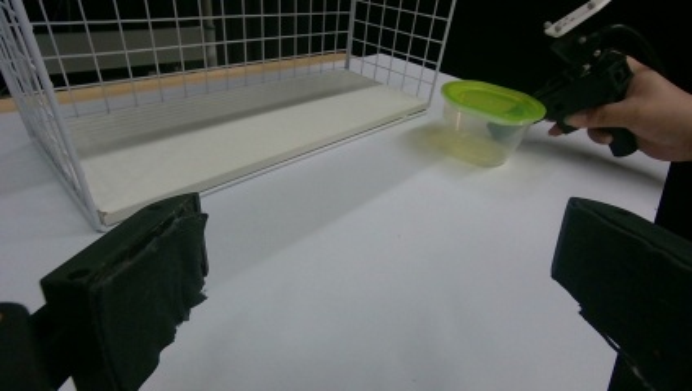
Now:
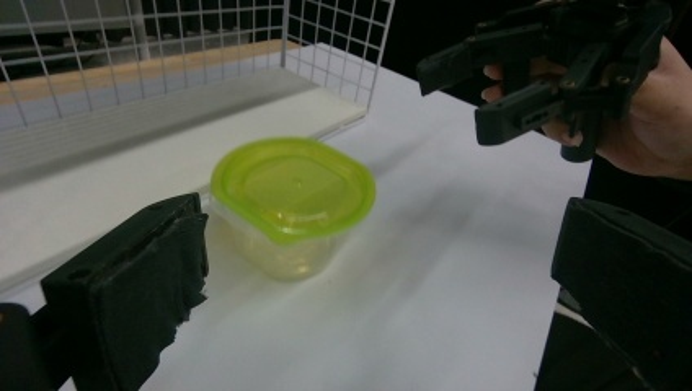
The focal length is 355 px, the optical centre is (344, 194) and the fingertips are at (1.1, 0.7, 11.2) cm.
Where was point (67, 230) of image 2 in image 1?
[171, 179]
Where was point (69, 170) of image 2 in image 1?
[171, 138]
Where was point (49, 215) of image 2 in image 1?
[157, 168]
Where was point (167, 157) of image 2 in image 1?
[249, 132]
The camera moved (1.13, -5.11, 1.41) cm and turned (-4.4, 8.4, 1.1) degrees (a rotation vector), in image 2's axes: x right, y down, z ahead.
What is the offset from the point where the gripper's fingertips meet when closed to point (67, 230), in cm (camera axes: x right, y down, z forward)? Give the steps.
Match in image 1: (171, 179)
Lens distortion: small
With the camera's turn undone = (171, 179) rotated by (4.4, -8.4, -1.1) degrees = (99, 153)
Parallax in y = 153 - 230 = -77 px
Pixels from centre = 153 - 194 = -41 px
Depth = (focal length * move down - pixels from centre * move ahead) / parallax = (355 * (-5.11) - (-41) * 1.41) / (-77) = (-1814.05 - (-57.81)) / (-77) = -1756.24 / (-77) = 22.8 cm
Right of the camera: about -18.0 cm
Down from the camera: about 2.3 cm
From the fingertips = (right, down, depth) - fingertips = (-18.0, 2.3, 22.8) - (1.1, 0.7, 11.2) = (-19.1, 1.6, 11.6) cm
Would the fingertips close on that exact spot? no
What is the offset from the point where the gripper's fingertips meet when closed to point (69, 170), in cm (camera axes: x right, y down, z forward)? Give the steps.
Match in image 1: (171, 138)
Lens distortion: small
With the camera's turn undone = (171, 138) rotated by (4.4, -8.4, -1.1) degrees = (96, 107)
Parallax in y = 107 - 170 = -63 px
Pixels from centre = 107 - 194 = -87 px
Depth = (focal length * move down - pixels from centre * move ahead) / parallax = (355 * (-5.11) - (-87) * 1.41) / (-63) = (-1814.05 - (-122.67)) / (-63) = -1691.38 / (-63) = 26.8 cm
Right of the camera: about -21.0 cm
Down from the camera: about -1.9 cm
From the fingertips = (right, down, depth) - fingertips = (-21.0, -1.9, 26.8) - (1.1, 0.7, 11.2) = (-22.1, -2.6, 15.6) cm
Would the fingertips close on that exact spot? no
